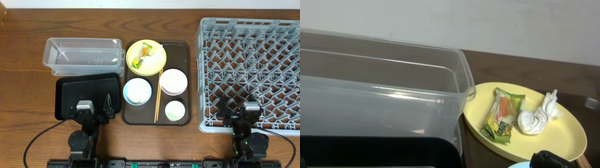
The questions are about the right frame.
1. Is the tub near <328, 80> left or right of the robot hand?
left
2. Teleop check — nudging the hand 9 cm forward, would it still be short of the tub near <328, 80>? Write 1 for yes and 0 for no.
1
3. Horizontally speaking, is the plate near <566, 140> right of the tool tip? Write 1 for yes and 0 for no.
1
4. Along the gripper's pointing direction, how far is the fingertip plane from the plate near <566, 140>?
about 20.5 cm
